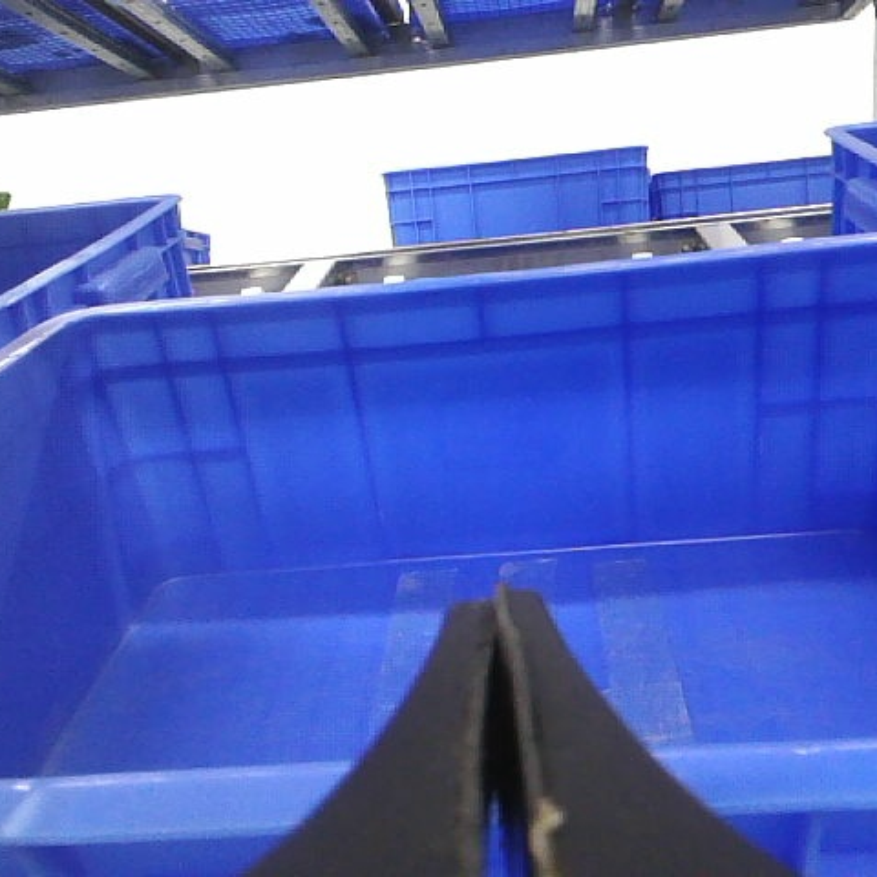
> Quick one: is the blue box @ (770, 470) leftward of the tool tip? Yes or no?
No.
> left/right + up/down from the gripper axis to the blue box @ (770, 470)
Right: 146 millimeters, down: 120 millimeters.
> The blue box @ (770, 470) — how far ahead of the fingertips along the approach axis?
334 millimeters.
